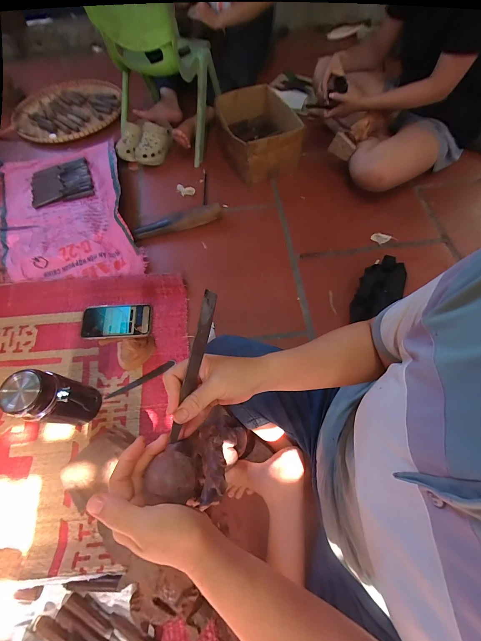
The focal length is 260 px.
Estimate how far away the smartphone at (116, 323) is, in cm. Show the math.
Opposite edges: (81, 322), (151, 320)
Actual size across the line of sight ≈ 15.3 cm
Apparent size = √((151 − 81)² + (322 − 320)²) = 70 px
Depth = focal length × actual size / apparent size = 260 × 15.3 / 70 = 56.8 cm
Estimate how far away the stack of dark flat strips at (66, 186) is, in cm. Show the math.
Opposite edges: (31, 191), (91, 176)
Actual size across the line of sight ≈ 23.6 cm
Apparent size = √((91 − 31)² + (191 − 176)²) = 62 px
Depth = focal length × actual size / apparent size = 260 × 23.6 / 62 = 99.0 cm
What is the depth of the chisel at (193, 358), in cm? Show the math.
Opposite edges: (212, 292), (175, 442)
Actual size across the line of sight ≈ 17.6 cm
Apparent size = √((212 − 175)² + (442 − 292)²) = 154 px
Depth = focal length × actual size / apparent size = 260 × 17.6 / 154 = 29.7 cm
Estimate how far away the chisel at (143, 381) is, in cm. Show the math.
Opposite edges: (106, 400), (175, 361)
Actual size across the line of sight ≈ 21.2 cm
Apparent size = √((175 − 106)² + (400 − 361)²) = 79 px
Depth = focal length × actual size / apparent size = 260 × 21.2 / 79 = 69.8 cm
